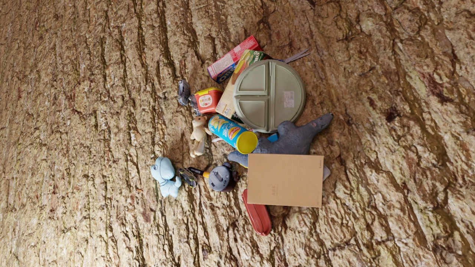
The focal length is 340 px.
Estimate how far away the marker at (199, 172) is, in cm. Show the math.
Edge pixels: (187, 168), (208, 175)
True size parallel to the image plane ≈ 7.8 cm
Size in pixels = √((208 − 187)² + (175 − 168)²) = 22 px
Depth = focal length × true size ÷ size in pixels = 340 × 7.8 ÷ 22 = 120.5 cm
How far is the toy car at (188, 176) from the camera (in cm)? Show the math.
Edge pixels: (178, 169), (197, 184)
True size parallel to the image plane ≈ 8.3 cm
Size in pixels = √((197 − 178)² + (184 − 169)²) = 24 px
Depth = focal length × true size ÷ size in pixels = 340 × 8.3 ÷ 24 = 117.6 cm
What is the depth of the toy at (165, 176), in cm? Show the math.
Edge pixels: (157, 158), (176, 196)
True size parallel to the image plane ≈ 15.6 cm
Size in pixels = √((176 − 157)² + (196 − 158)²) = 42 px
Depth = focal length × true size ÷ size in pixels = 340 × 15.6 ÷ 42 = 126.3 cm
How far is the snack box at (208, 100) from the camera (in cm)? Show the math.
Edge pixels: (194, 95), (221, 95)
True size parallel to the image plane ≈ 9.8 cm
Size in pixels = 221 − 194 = 27 px
Depth = focal length × true size ÷ size in pixels = 340 × 9.8 ÷ 27 = 123.4 cm
